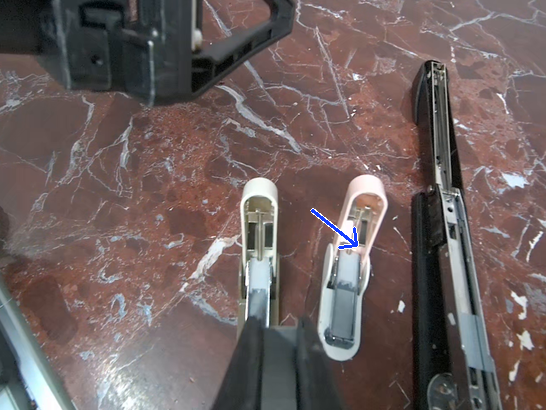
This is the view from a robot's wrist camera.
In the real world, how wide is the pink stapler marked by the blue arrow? About 0.031 m.
